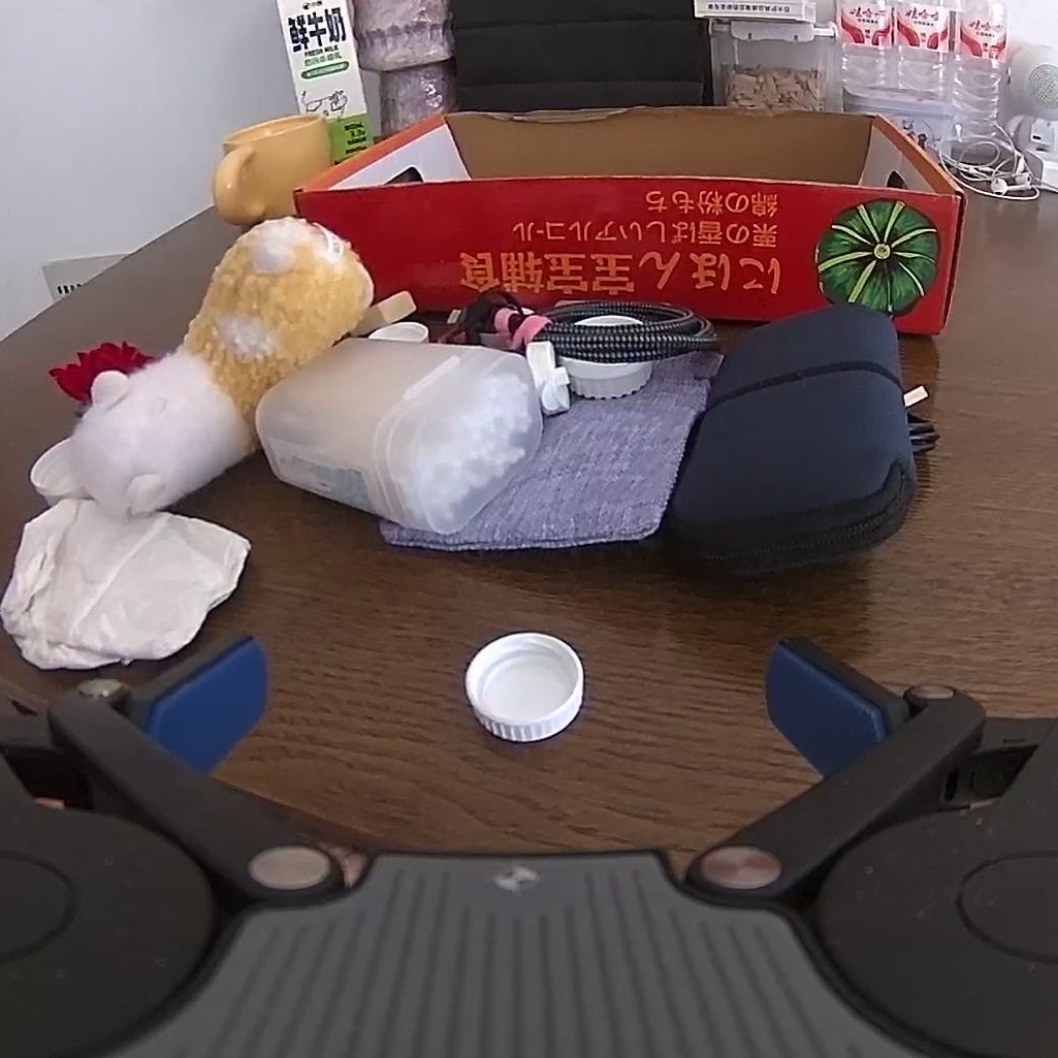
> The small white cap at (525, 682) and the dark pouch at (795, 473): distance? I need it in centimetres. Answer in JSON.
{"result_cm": 9.1}
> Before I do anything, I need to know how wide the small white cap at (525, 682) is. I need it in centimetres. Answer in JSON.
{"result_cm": 3.0}
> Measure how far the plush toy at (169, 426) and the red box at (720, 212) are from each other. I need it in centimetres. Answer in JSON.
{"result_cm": 24.3}
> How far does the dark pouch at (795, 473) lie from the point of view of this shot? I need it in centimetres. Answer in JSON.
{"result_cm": 19.9}
